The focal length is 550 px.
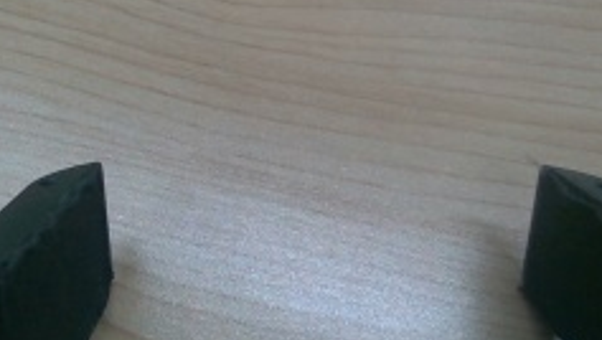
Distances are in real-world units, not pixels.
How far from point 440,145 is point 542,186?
0.034 meters

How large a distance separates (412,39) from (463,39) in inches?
0.48

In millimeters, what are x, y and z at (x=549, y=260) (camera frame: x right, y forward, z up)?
(37, 85, -14)

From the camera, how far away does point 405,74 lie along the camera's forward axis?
0.129 meters

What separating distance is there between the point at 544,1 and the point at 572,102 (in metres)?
0.031

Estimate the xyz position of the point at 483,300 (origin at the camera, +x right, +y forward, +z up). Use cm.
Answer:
(3.4, 10.5, -2.4)

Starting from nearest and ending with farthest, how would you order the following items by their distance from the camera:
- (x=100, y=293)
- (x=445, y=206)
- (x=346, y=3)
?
(x=100, y=293)
(x=445, y=206)
(x=346, y=3)

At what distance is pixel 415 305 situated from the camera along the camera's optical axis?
4.08 inches

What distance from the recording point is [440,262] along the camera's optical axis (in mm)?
108

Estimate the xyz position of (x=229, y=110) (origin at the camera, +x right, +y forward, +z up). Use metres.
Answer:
(-0.016, 0.121, 0.013)

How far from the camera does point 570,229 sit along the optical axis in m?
0.081

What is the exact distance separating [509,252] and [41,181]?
8.5cm

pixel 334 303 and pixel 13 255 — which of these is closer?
pixel 13 255

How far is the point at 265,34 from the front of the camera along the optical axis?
13.2 centimetres

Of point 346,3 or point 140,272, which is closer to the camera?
point 140,272

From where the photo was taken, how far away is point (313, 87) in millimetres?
125

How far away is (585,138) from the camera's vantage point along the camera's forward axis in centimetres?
12.3

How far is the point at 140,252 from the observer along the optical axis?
0.345 feet

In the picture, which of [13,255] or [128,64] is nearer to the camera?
[13,255]

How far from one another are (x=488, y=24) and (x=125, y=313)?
10.6 cm

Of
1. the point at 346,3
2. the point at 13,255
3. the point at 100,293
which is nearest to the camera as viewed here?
the point at 13,255

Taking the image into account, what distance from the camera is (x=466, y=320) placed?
10.3 cm
